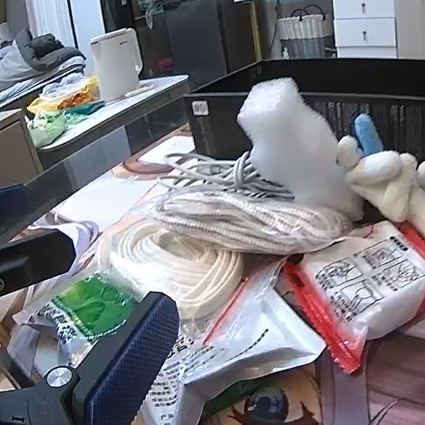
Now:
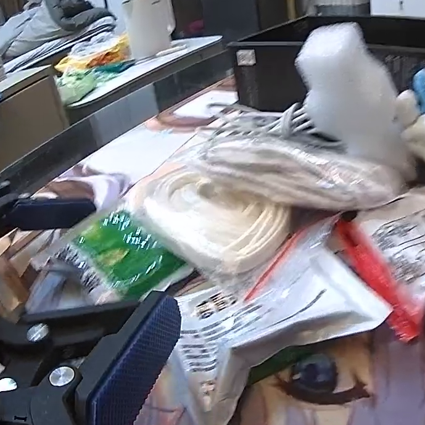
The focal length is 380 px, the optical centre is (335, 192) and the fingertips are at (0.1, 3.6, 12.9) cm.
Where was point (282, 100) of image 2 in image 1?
[236, 148]
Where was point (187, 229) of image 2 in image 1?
[149, 279]
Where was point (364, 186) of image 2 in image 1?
[305, 232]
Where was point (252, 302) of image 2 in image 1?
[209, 343]
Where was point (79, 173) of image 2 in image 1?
[52, 221]
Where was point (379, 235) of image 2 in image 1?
[321, 277]
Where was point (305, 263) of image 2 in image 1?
[256, 305]
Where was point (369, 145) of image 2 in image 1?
[313, 190]
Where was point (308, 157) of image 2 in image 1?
[253, 207]
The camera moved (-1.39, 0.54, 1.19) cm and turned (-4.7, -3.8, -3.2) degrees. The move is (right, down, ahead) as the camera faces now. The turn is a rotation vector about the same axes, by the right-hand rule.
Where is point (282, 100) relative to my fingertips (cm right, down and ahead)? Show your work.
Match in image 1: (236, 148)
Lens distortion: too large to triangulate
Estimated depth: about 23.4 cm
Right of the camera: about -3.4 cm
Down from the camera: about -5.8 cm
Offset = (right, down, depth) - fingertips = (-3.4, -5.8, 23.4) - (0.1, 3.6, 12.9) = (-3.5, -9.4, 10.5) cm
Is that point where the fingertips would close? no
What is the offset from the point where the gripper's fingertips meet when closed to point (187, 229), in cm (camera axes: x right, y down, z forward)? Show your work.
Match in image 1: (149, 279)
Lens distortion: too large to triangulate
Estimated depth: about 15.2 cm
Right of the camera: about -6.3 cm
Down from the camera: about 1.6 cm
Offset = (right, down, depth) - fingertips = (-6.3, 1.6, 15.2) - (0.1, 3.6, 12.9) = (-6.4, -2.0, 2.3) cm
Is that point where the fingertips would close? no
